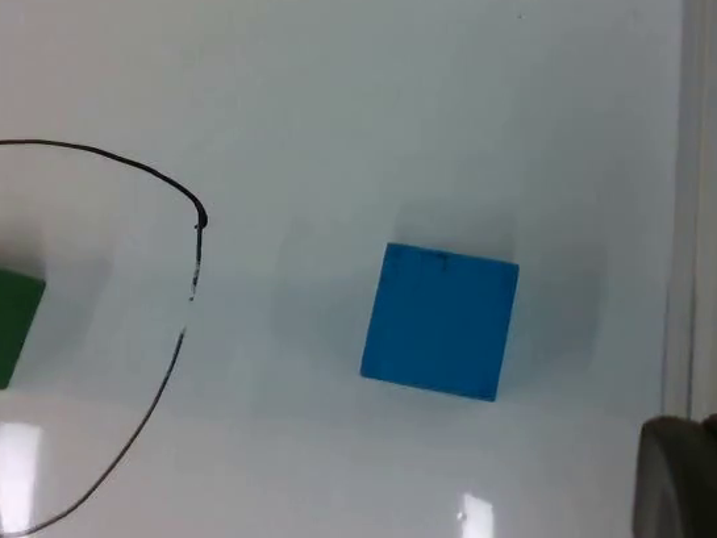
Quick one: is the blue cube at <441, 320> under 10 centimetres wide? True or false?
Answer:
True
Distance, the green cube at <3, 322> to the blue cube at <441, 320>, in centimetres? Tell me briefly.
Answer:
About 19.0 centimetres.
